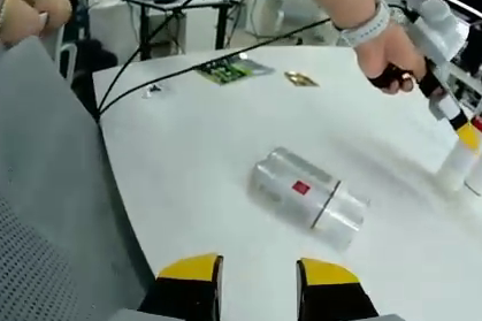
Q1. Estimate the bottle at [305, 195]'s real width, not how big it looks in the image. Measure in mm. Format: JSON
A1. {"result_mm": 62}

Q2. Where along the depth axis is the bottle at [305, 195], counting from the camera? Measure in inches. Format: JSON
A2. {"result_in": 8.7}

